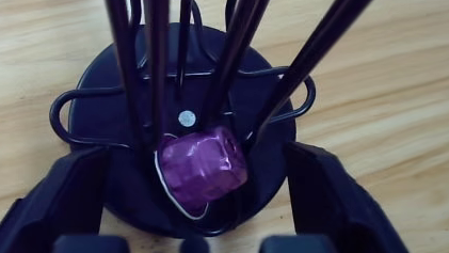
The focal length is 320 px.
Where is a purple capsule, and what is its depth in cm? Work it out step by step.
Location: (201, 165)
Edges: (165, 185), (237, 145)
Size in the image = sqrt((237 - 165)**2 + (185 - 145)**2) = 82 px
Physical size ~ 3.1 cm
Distance = focal length * physical size / size in the image = 320 * 3.1 / 82 = 12.1 cm
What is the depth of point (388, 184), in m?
0.165
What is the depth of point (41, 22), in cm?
16.8
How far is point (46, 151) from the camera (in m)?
0.151
